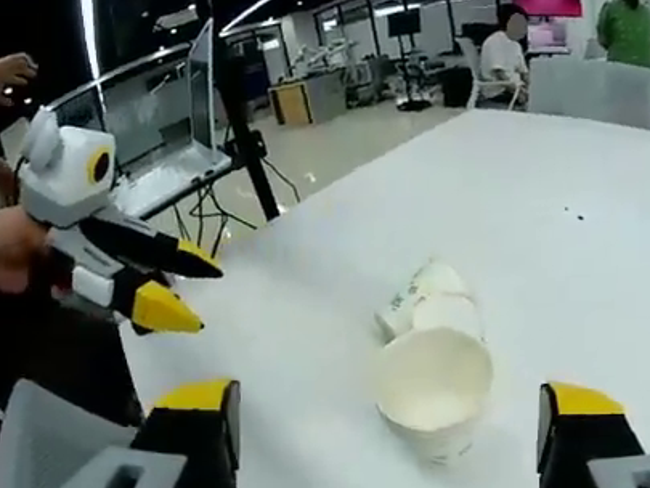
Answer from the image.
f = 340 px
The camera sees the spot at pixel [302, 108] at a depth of 452.6 centimetres.
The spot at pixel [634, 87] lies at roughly 57.6 centimetres from the camera.
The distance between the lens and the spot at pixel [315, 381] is 32.8 centimetres.
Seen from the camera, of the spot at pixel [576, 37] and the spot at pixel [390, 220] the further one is the spot at pixel [576, 37].
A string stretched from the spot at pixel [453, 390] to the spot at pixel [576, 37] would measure 466.4 centimetres.
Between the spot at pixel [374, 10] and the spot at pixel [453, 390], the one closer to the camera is the spot at pixel [453, 390].
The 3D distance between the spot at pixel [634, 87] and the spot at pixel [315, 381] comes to 108.7 centimetres.
